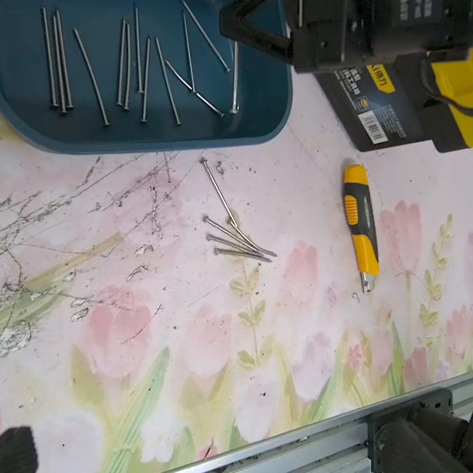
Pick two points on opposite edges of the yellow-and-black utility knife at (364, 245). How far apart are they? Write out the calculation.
Actual size ≈ 15.7 cm
Endpoints: (351, 166), (372, 289)
Size in the image = √((372 − 351)² + (289 − 166)²) = 125 px
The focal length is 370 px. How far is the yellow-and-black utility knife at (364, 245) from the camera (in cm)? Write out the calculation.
Depth = focal length × actual size / size in the image = 370 × 15.7 / 125 = 46.5 cm
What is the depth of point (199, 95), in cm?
35.5
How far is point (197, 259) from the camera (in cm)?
35.9
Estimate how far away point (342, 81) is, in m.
0.422
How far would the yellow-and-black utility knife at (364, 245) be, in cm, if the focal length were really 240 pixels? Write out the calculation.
Depth = focal length × actual size / size in the image = 240 × 15.7 / 125 = 30.1 cm
